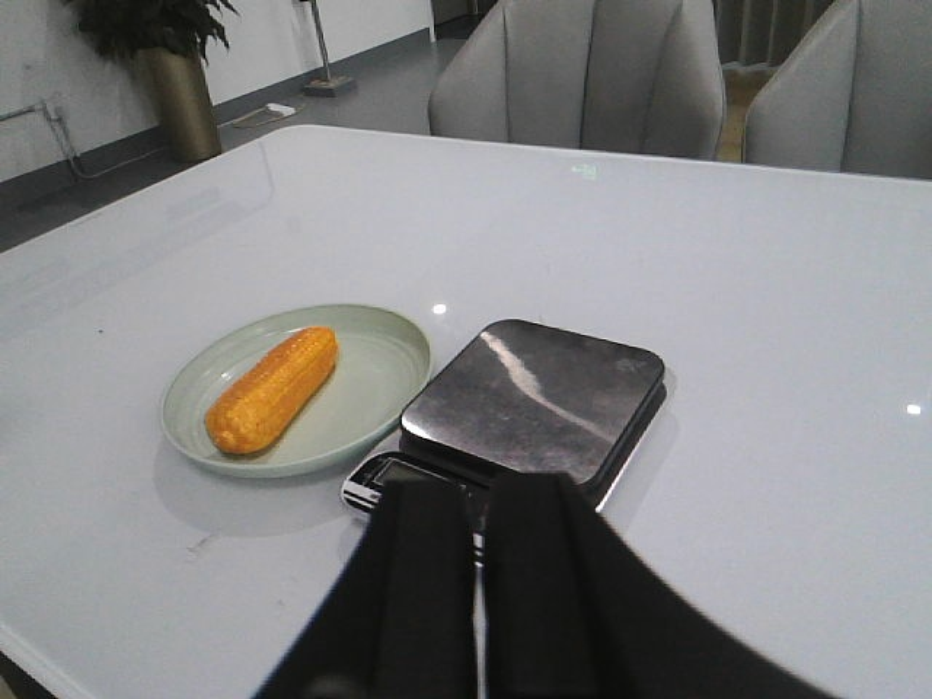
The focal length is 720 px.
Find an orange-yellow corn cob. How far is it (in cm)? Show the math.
Location: (273, 388)
Endpoints: (253, 367), (299, 413)
Size in the image = √((299 - 253)² + (413 - 367)²) = 65 px
True size ≈ 4.6 cm
Distance = focal length × true size / size in the image = 720 × 4.6 / 65 = 51.0 cm
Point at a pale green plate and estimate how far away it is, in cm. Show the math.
Location: (380, 382)
Endpoints: (162, 426), (429, 359)
Size in the image = √((429 - 162)² + (426 - 359)²) = 275 px
True size ≈ 19.1 cm
Distance = focal length × true size / size in the image = 720 × 19.1 / 275 = 50.0 cm
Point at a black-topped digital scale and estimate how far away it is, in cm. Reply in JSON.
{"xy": [536, 399], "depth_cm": 45.3}
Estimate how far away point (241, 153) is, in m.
1.087
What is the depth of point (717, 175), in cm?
81.7
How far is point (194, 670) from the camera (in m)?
0.364
